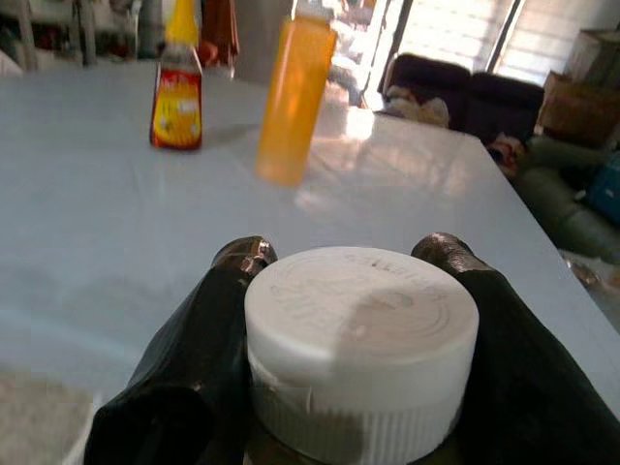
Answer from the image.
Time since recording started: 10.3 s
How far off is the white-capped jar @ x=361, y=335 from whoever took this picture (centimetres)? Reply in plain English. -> About 5.6 centimeters.
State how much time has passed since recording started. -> 10.3 s
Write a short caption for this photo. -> Gripper holding a lidded container at a table
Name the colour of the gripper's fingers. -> Black
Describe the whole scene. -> A gripper with two dark fingers holds a container with a ribbed white lid close to the camera. Beyond it is a pale table with two bottles standing on it. In the blurry background there are dark seats, cardboard boxes and a bright window.
